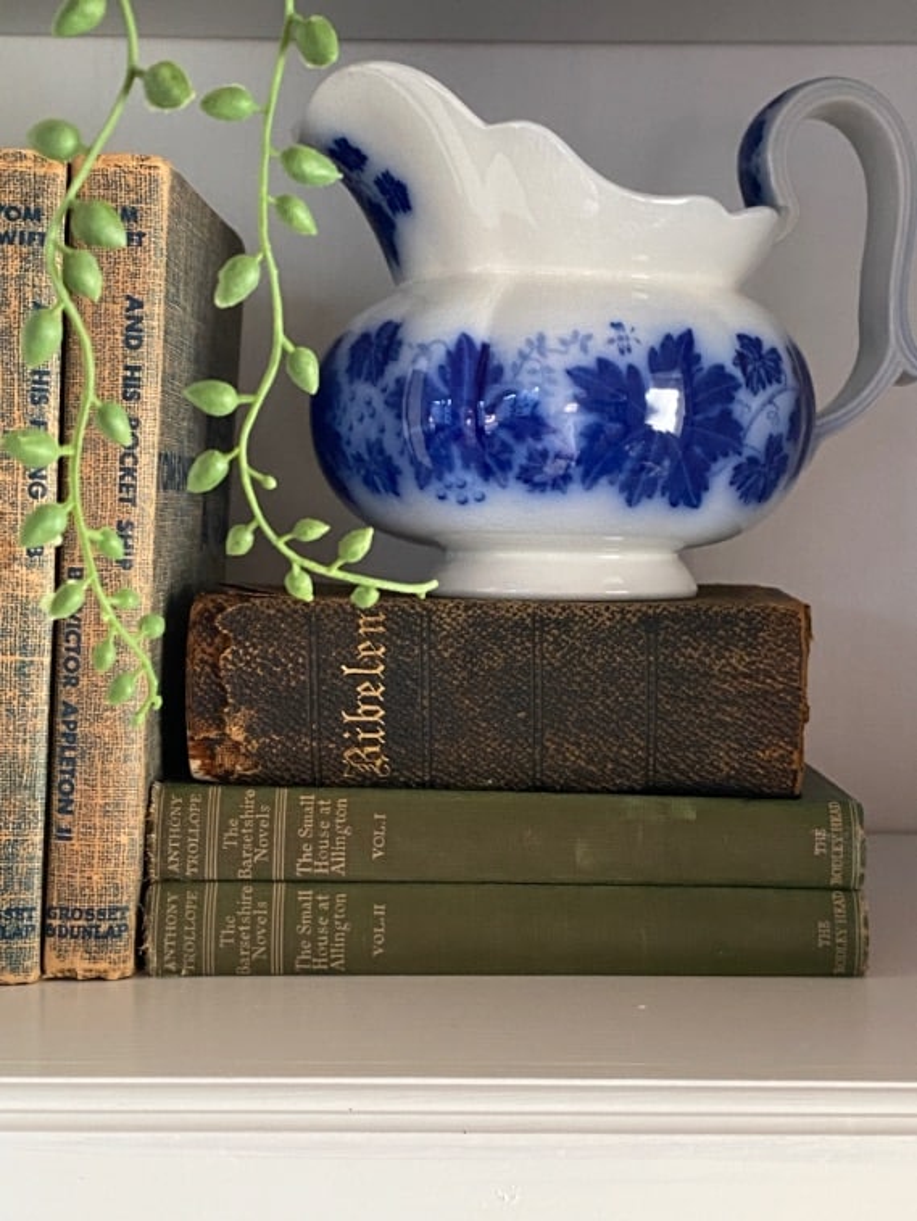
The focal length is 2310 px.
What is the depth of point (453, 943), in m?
0.548
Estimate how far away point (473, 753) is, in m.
0.557
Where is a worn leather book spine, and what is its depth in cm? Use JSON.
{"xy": [153, 535], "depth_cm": 55.1}
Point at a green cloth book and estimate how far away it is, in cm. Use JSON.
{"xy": [505, 927], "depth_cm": 54.9}
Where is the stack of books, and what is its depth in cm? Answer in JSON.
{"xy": [502, 794], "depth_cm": 55.5}
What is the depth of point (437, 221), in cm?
57.5
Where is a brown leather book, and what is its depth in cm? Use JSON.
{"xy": [500, 693], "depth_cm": 55.6}
